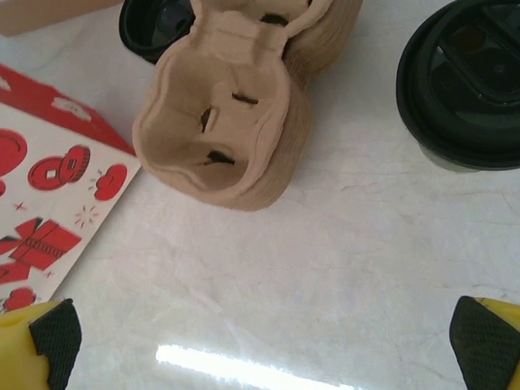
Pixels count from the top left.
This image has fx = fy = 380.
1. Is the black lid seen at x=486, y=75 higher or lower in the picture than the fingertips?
higher
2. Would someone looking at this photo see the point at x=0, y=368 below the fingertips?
yep
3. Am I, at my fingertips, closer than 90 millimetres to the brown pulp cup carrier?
nope
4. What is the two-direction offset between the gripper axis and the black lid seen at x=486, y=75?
103 millimetres to the right and 37 millimetres up
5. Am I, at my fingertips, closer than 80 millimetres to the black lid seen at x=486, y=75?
nope
